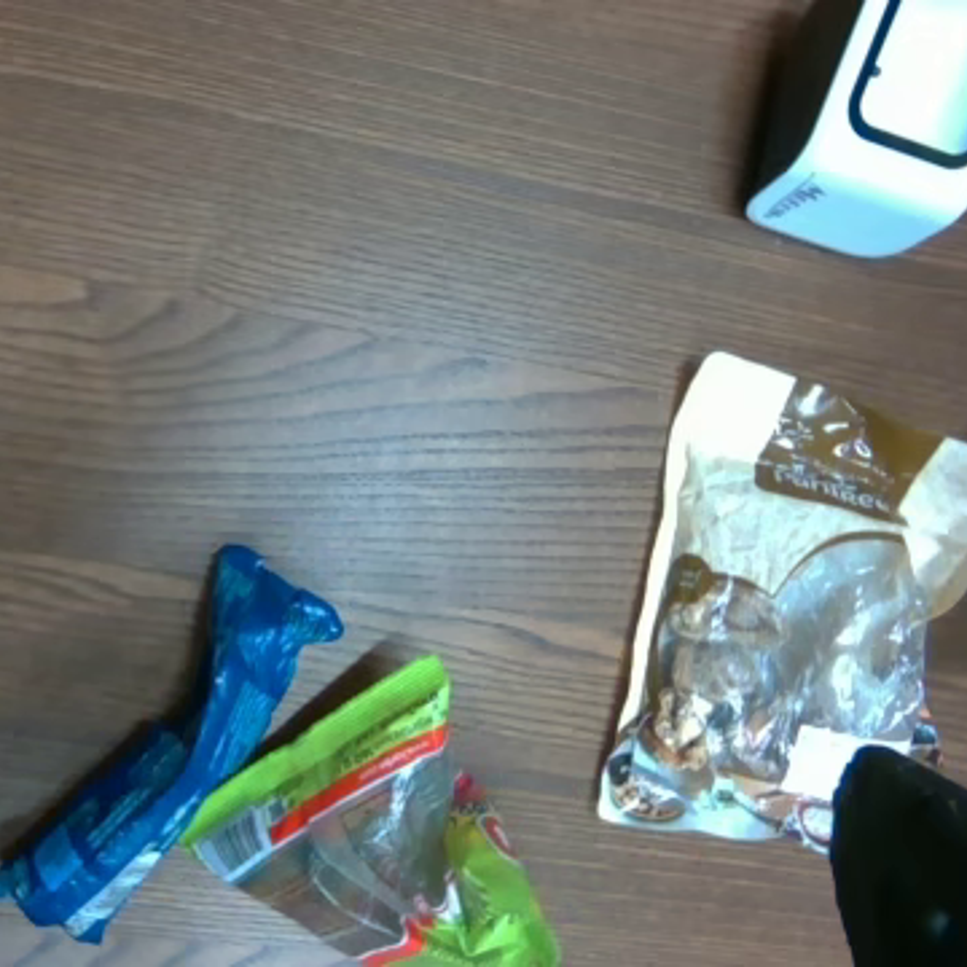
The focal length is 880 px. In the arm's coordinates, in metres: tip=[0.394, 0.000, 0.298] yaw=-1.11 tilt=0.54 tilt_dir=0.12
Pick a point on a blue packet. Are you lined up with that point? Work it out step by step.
Blue packet: pixel (79, 868)
Going straight down, the gripper lands at: (229, 597)
Offset right in the picture ≈ -0.058 m
Offset up in the picture ≈ -0.106 m
Picture right, in the arm's axes = (cos(yaw), sin(yaw)) = (cos(-1.11), sin(-1.11)) = (0.445, -0.896)
Picture up, in the arm's axes = (-sin(yaw), cos(yaw)) = (0.896, 0.445)
Move = offset right × picture right + offset up × picture up = -0.058 × (0.445, -0.896) + (-0.106) × (0.896, 0.445) = (-0.121, 0.005) m
Goal = tip + move = (0.394, 0.000) + (-0.121, 0.005) = (0.273, 0.005) m
Length of the move = √((-0.121)² + 0.005²) = 0.121 m
Lined up (within 0.02 m)? 0.121 ≥ 0.02, so no
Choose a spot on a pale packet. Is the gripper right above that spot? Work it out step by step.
Pale packet: pixel (836, 514)
Going straight down, the gripper lands at: (229, 597)
Offset right in the picture ≈ 0.312 m
Offset up in the picture ≈ 0.038 m
Picture right, in the arm's axes = (cos(yaw), sin(yaw)) = (cos(-1.11), sin(-1.11)) = (0.445, -0.896)
Picture up, in the arm's axes = (-sin(yaw), cos(yaw)) = (0.896, 0.445)
Move = offset right × picture right + offset up × picture up = 0.312 × (0.445, -0.896) + 0.038 × (0.896, 0.445) = (0.173, -0.263) m
Goal = tip + move = (0.394, 0.000) + (0.173, -0.263) = (0.567, -0.263) m
Length of the move = √(0.173² + (-0.263)²) = 0.315 m
Lined up (within 0.02 m)? 0.315 ≥ 0.02, so no
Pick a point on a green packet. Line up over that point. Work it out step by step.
Green packet: pixel (347, 831)
Going straight down, the gripper lands at: (229, 597)
Offset right in the picture ≈ 0.046 m
Offset up in the picture ≈ -0.091 m
Picture right, in the arm's axes = (cos(yaw), sin(yaw)) = (cos(-1.11), sin(-1.11)) = (0.445, -0.896)
Picture up, in the arm's axes = (-sin(yaw), cos(yaw)) = (0.896, 0.445)
Move = offset right × picture right + offset up × picture up = 0.046 × (0.445, -0.896) + (-0.091) × (0.896, 0.445) = (-0.061, -0.082) m
Goal = tip + move = (0.394, 0.000) + (-0.061, -0.082) = (0.333, -0.082) m
Length of the move = √((-0.061)² + (-0.082)²) = 0.102 m
Lined up before the move (within 0.02 m)? 0.102 ≥ 0.02, so no
